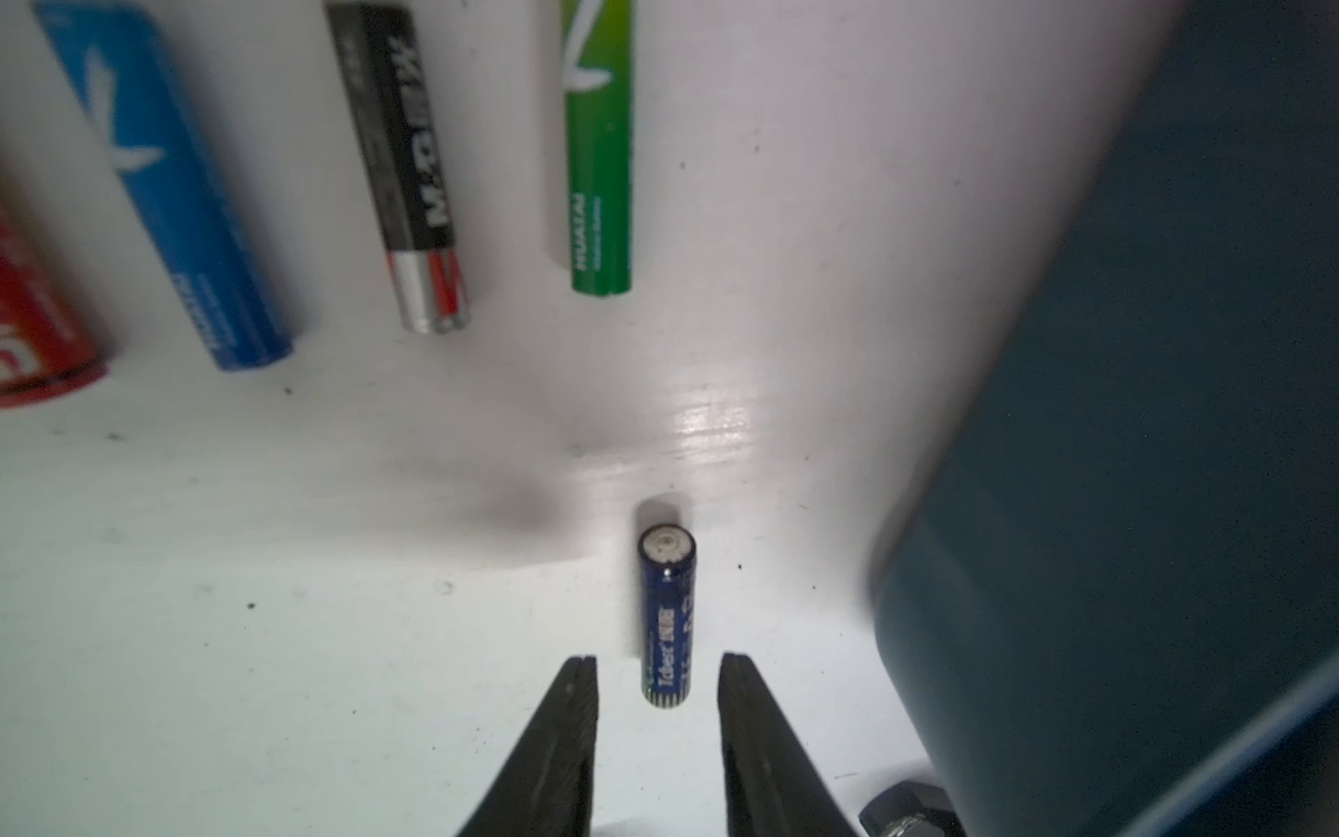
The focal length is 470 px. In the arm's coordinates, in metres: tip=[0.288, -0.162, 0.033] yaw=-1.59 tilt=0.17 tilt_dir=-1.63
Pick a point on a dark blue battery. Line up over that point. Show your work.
Dark blue battery: at (667, 616)
Going straight down, the gripper lands at: (654, 619)
Error right in the picture ≈ 0.002 m
Error up in the picture ≈ 0.000 m
Picture right, in the arm's axes = (cos(yaw), sin(yaw)) = (cos(-1.59), sin(-1.59)) = (-0.019, -1.000)
Picture up, in the arm's axes = (-sin(yaw), cos(yaw)) = (1.000, -0.019)
Move = error right × picture right + error up × picture up = 0.002 × (-0.019, -1.000) + 0.000 × (1.000, -0.019) = (0.000, -0.002) m
Target = tip + move = (0.288, -0.162) + (0.000, -0.002) = (0.288, -0.164) m
Distance to move = √(0.000² + (-0.002)²) = 0.002 m
Lined up already (within 0.02 m)? 0.002 < 0.02, so yes
